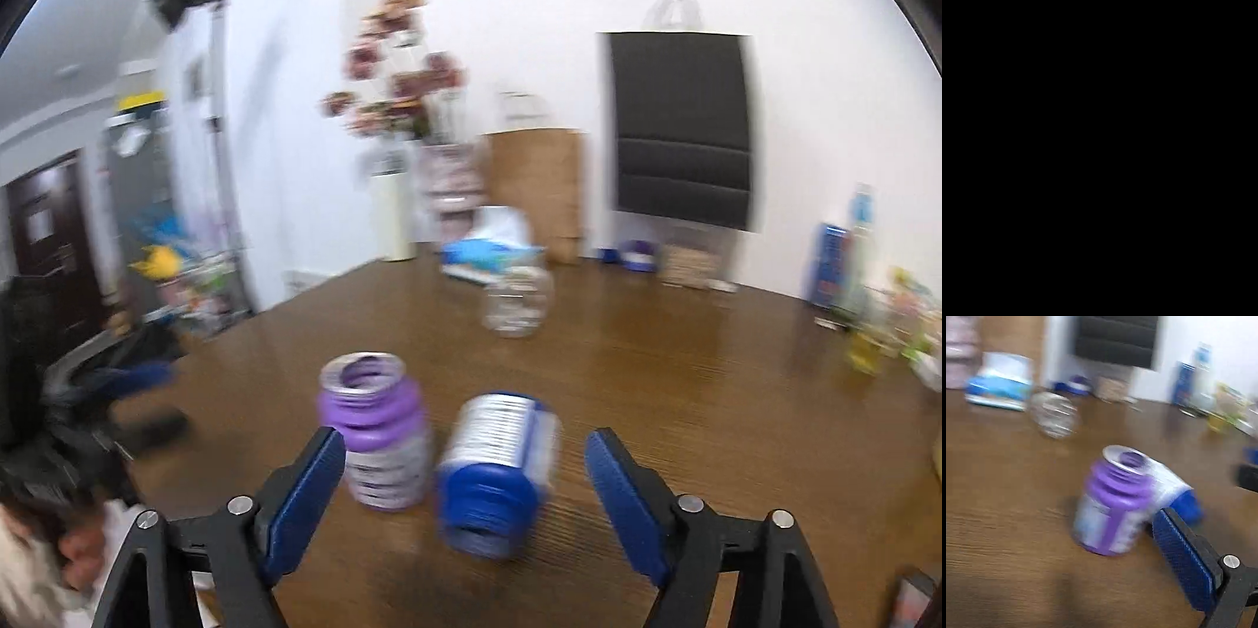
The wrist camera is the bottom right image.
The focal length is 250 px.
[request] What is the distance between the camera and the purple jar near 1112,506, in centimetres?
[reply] It's roughly 21.7 centimetres from the lens.
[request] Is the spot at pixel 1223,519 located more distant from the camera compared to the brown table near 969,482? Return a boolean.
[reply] true
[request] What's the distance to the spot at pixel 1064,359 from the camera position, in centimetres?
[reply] The depth is 73.4 centimetres.
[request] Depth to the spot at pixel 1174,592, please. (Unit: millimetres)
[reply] Depth: 226 millimetres.
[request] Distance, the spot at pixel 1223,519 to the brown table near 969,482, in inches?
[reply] About 14.6 inches, straight-line.
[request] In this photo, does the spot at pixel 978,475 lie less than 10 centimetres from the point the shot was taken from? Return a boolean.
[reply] false
